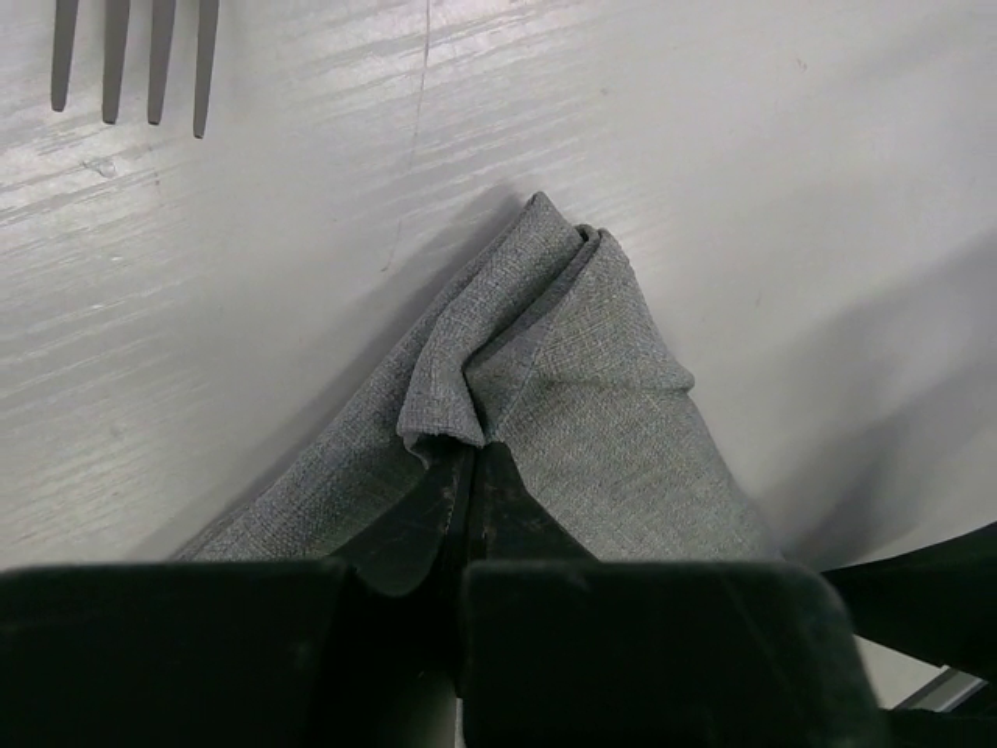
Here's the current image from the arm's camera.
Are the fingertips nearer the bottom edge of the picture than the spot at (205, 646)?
No.
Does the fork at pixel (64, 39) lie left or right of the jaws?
Left, judging by the image.
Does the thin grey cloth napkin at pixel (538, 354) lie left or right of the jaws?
Right, judging by the image.
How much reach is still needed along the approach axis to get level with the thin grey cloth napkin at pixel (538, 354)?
1.9 cm or so.
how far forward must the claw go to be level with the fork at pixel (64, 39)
3.2 cm.
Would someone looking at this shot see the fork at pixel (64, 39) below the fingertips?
No.
